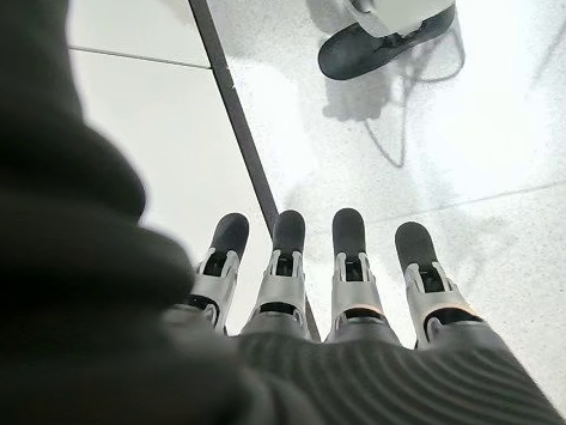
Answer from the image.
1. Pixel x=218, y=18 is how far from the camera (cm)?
Approx. 58.3 centimetres.
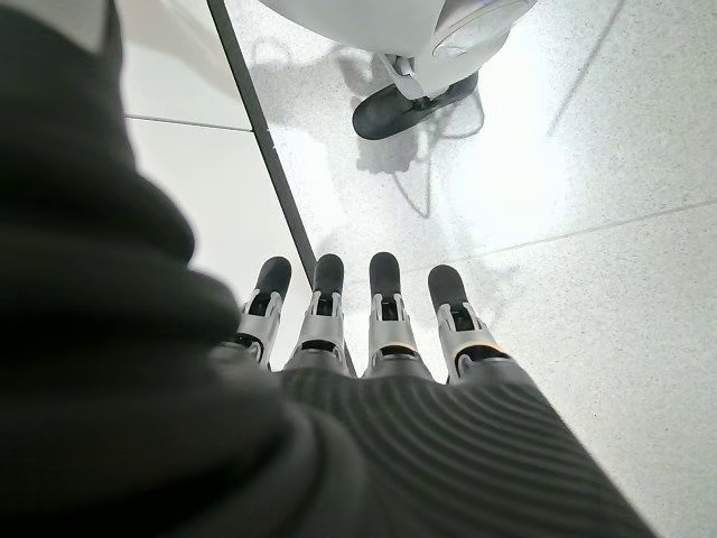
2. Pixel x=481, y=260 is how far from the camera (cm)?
Approx. 53.4 centimetres.
